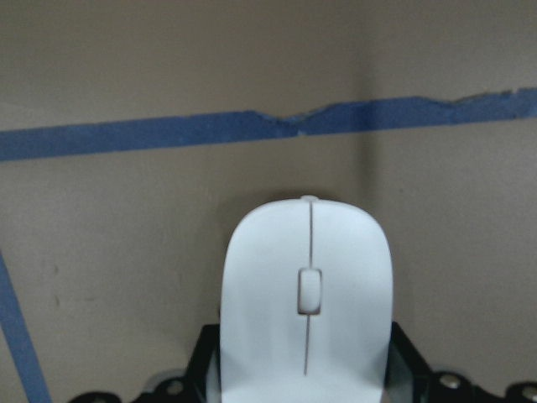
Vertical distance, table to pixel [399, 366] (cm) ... 3
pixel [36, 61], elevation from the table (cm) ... 0
